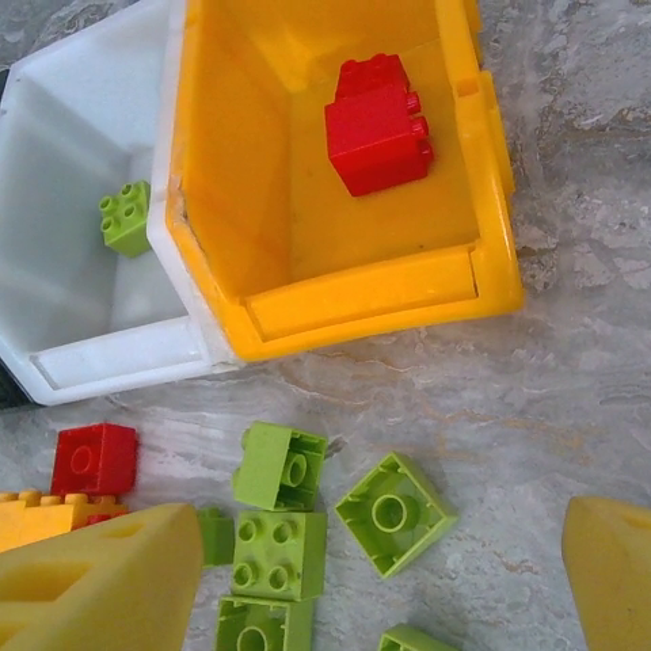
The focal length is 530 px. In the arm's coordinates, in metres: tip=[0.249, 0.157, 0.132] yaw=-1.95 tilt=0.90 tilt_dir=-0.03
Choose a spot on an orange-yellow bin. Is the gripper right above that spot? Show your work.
Orange-yellow bin: pixel (347, 292)
Going straight down, the gripper lands at: (510, 532)
Gap right in the image ~ -0.044 m
Gap up in the image ~ 0.085 m
Image right, in the arm's axes = (cos(yaw), sin(yaw)) = (cos(-1.95), sin(-1.95)) = (-0.370, -0.929)
Image up, in the arm's axes = (-sin(yaw), cos(yaw)) = (0.929, -0.370)
Move = gap right * image right + gap up * image up = -0.044 * (-0.370, -0.929) + 0.085 * (0.929, -0.370) = (0.095, 0.009) m
Target = tip + move = (0.249, 0.157) + (0.095, 0.009) = (0.344, 0.166) m
Length of the move = sqrt(0.095**2 + 0.009**2) = 0.095 m
Lined up (within 0.02 m)? 0.095 >= 0.02, so no
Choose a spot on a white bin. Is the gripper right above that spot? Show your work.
White bin: pixel (63, 299)
Going straight down, the gripper lands at: (510, 532)
Gap right in the image ~ -0.213 m
Gap up in the image ~ 0.118 m
Image right, in the arm's axes = (cos(yaw), sin(yaw)) = (cos(-1.95), sin(-1.95)) = (-0.370, -0.929)
Image up, in the arm's axes = (-sin(yaw), cos(yaw)) = (0.929, -0.370)
Move = gap right * image right + gap up * image up = -0.213 * (-0.370, -0.929) + 0.118 * (0.929, -0.370) = (0.188, 0.154) m
Target = tip + move = (0.249, 0.157) + (0.188, 0.154) = (0.437, 0.311) m
Length of the move = sqrt(0.188**2 + 0.154**2) = 0.243 m
Lined up (within 0.02 m)? 0.243 >= 0.02, so no
